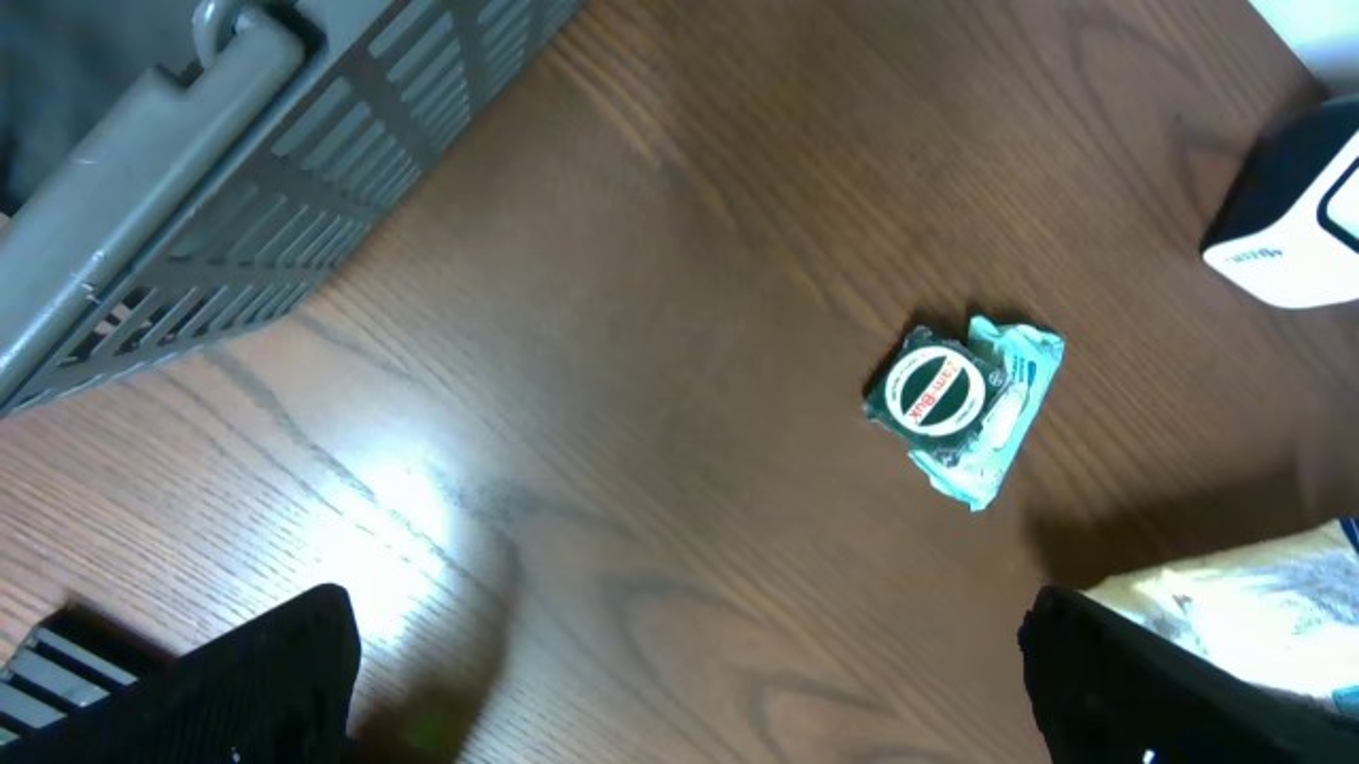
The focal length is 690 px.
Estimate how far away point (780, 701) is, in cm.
44.9
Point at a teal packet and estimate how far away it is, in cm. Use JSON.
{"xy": [956, 395], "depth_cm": 41.0}
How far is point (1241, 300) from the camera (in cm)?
49.1
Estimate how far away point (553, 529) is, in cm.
40.9
